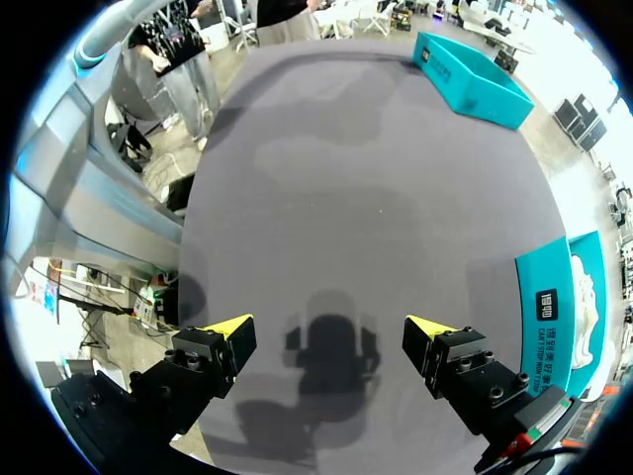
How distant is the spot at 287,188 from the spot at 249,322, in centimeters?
About 28.0 cm.
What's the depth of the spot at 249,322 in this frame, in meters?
Depth: 0.103 m.
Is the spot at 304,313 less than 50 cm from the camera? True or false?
true
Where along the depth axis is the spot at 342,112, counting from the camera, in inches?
15.8 in from the camera.
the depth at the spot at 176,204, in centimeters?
Maybe 82.4 cm.
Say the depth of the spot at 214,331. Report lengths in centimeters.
It's 8.0 cm away.
